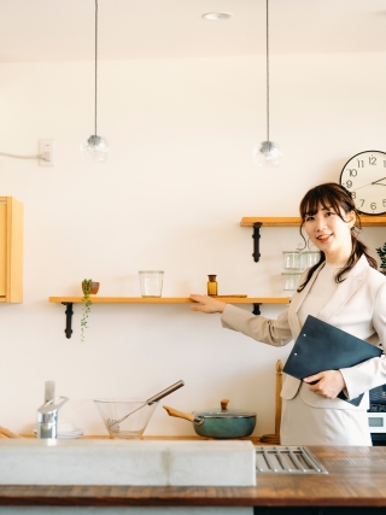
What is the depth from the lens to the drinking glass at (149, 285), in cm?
381.4
